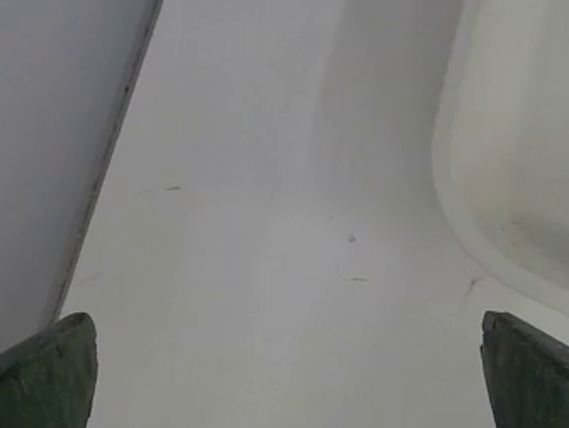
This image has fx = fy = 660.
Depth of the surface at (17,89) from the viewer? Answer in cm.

around 38.5 centimetres

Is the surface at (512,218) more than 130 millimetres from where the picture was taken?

yep

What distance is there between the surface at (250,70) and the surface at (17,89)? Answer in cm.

around 13.4 centimetres

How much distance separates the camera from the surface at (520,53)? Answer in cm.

around 34.0 centimetres

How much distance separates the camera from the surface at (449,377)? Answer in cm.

around 31.5 centimetres

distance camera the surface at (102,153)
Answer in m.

around 0.435 metres

